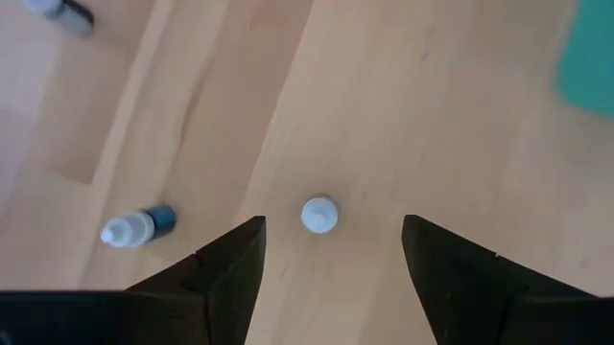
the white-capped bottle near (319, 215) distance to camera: 16.1 centimetres.
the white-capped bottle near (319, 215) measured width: 2.1 centimetres.
